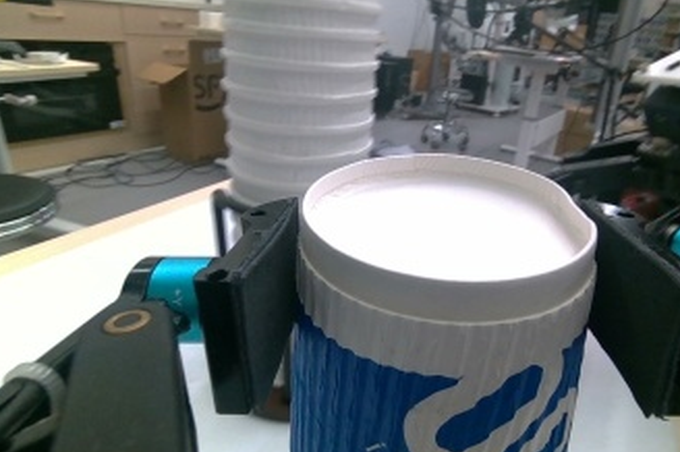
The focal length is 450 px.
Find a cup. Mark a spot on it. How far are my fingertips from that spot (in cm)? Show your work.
Where the fingertips would meet: pixel (437, 250), depth ~ 11.2 cm
Cup: pixel (444, 320), depth ~ 7.1 cm
Ahead = object depth - fingertip depth = 7.1 - 11.2 = -4.1 cm
Right of the fingertips ~ -0.3 cm
Down from the fingertips ~ 0.9 cm
Total distance = sqrt(ahead**2 + right**2 + down**2) = sqrt((-4.1)**2 + (-0.3)**2 + 0.9**2) = 4.2 cm
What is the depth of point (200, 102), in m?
2.37
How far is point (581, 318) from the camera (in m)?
0.08
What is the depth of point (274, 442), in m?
0.25
